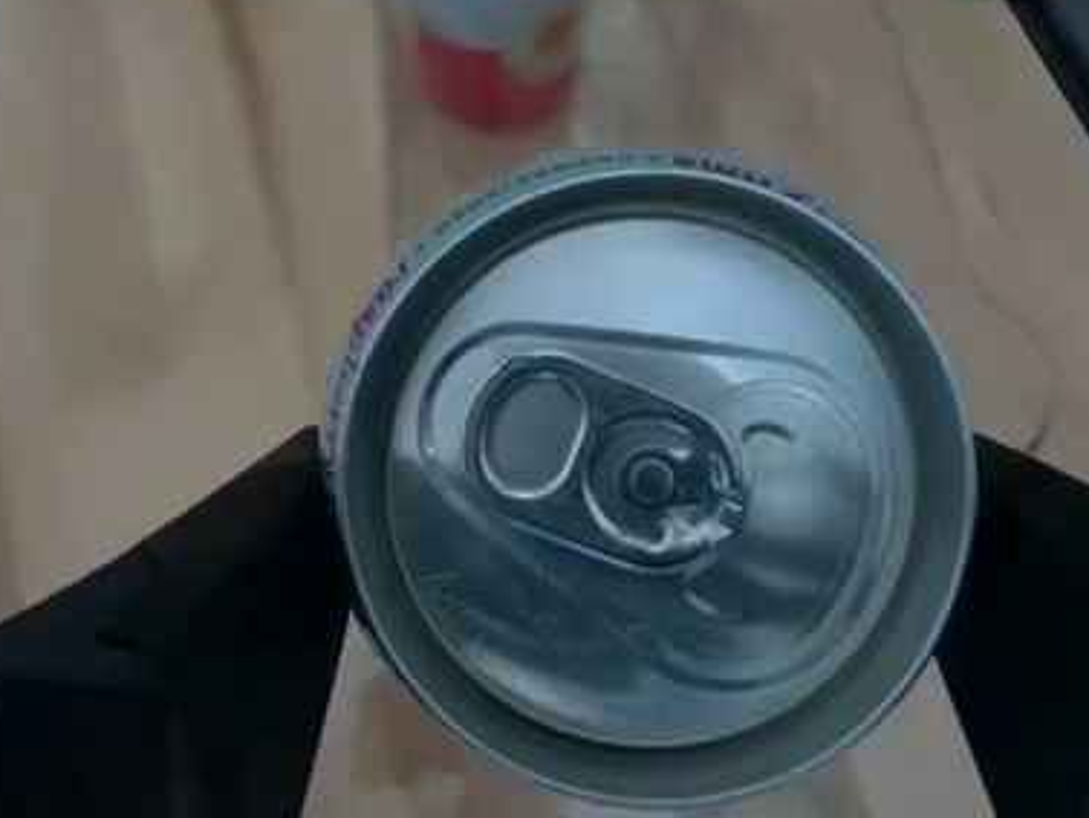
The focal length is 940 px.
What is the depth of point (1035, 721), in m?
0.07
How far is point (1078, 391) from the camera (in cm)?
34.4
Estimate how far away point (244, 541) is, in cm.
7.4
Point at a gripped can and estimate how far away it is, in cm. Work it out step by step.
Position in the image: (648, 443)
Opposite edges: (347, 553), (957, 398)
Size in pixels = √((957 - 347)² + (553 - 398)²) = 629 px
Physical size ≈ 5.6 cm
Distance from the camera = focal length × physical size / size in pixels = 940 × 5.6 / 629 = 8.4 cm
